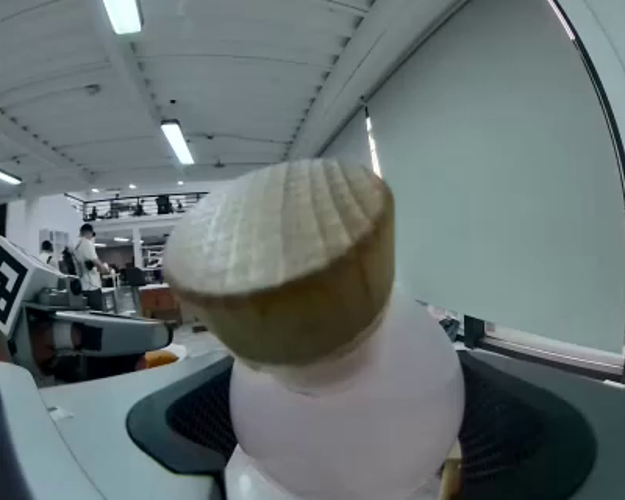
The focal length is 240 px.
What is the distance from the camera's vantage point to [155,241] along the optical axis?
593.6cm

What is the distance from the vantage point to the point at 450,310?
55.05 inches

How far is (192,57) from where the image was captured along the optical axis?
166.6 cm

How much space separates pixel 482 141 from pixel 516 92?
316mm

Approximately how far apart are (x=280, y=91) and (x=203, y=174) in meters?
2.81

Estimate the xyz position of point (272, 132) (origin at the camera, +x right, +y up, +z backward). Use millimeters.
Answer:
(-628, 1745, -3297)

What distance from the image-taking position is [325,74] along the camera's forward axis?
2.10m

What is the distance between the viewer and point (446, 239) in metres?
1.38

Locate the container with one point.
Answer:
[347,391]

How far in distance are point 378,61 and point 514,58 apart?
3.836 feet

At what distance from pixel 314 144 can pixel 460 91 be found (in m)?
2.41

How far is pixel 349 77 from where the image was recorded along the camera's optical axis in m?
1.86

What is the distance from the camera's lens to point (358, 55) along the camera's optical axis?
1630 millimetres

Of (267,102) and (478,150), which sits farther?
(267,102)

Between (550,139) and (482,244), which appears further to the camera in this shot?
(482,244)

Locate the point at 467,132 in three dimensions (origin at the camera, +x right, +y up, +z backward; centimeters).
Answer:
(87.4, 68.1, -107.6)

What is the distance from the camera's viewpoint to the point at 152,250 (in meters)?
5.91

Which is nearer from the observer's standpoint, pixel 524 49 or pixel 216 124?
pixel 524 49

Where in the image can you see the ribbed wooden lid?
(289, 258)
